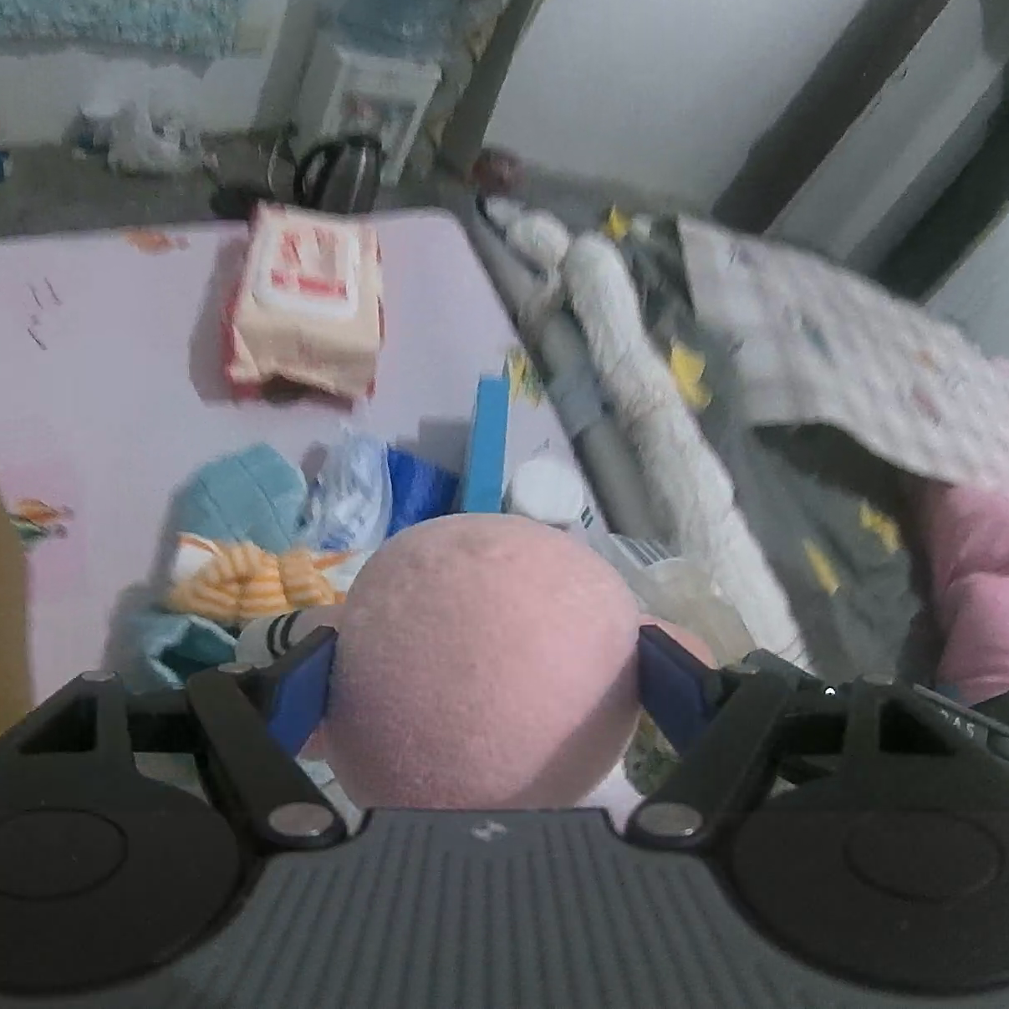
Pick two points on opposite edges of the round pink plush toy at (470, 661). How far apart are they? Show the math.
True span ≈ 6.2 cm
Edges: (335, 660), (634, 663)
Span in the image = sqrt((634 - 335)^2 + (663 - 660)^2) = 299 px
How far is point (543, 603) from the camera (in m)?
0.121
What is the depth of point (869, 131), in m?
2.137
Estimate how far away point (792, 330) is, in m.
0.613
